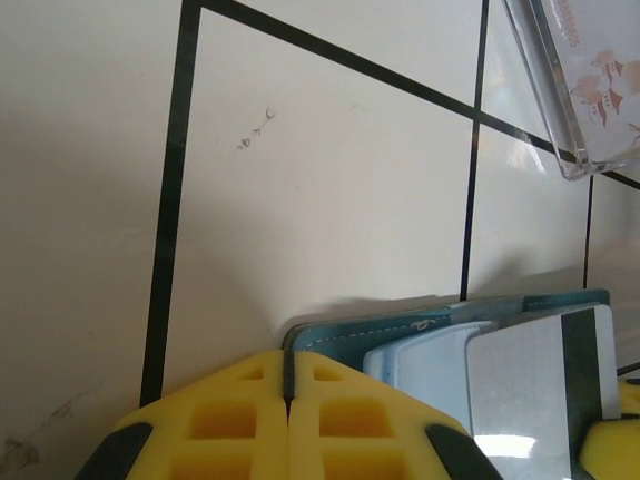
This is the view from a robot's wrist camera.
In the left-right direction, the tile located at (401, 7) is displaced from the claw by 3.0 cm right.
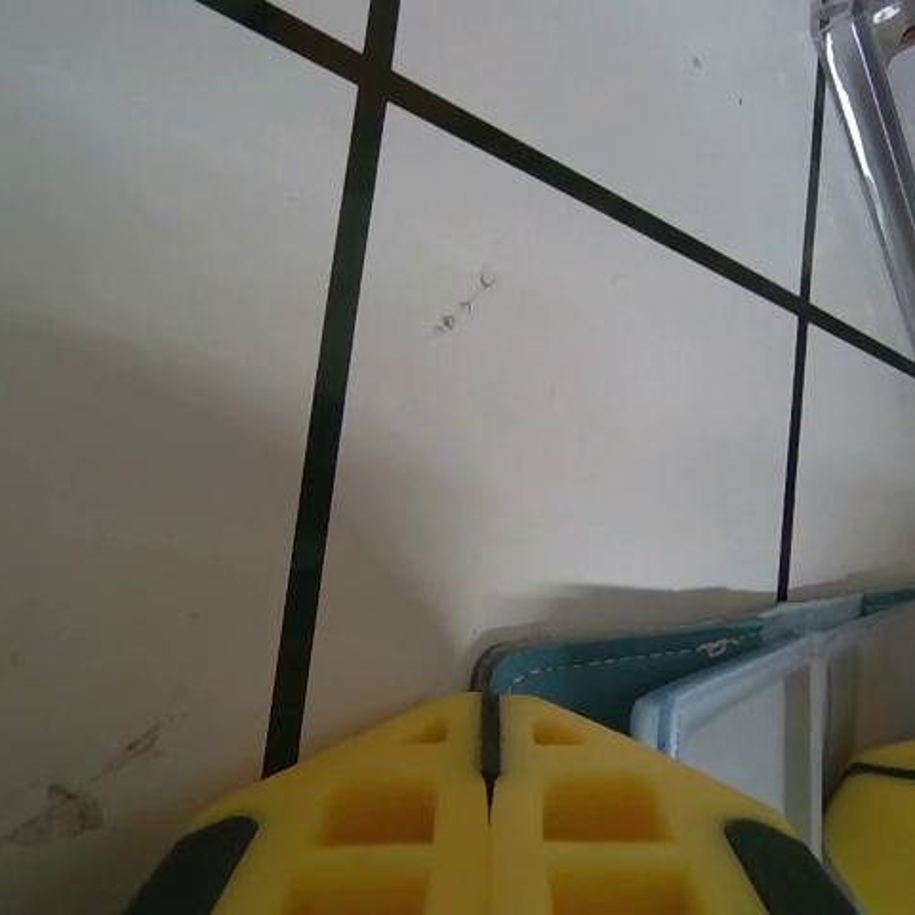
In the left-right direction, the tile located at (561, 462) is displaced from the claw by 1.0 cm right.
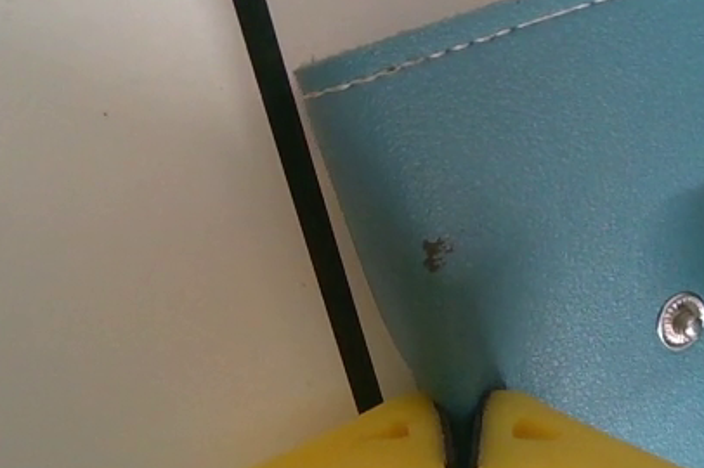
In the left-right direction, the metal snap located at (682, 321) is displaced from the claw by 3.1 cm right.
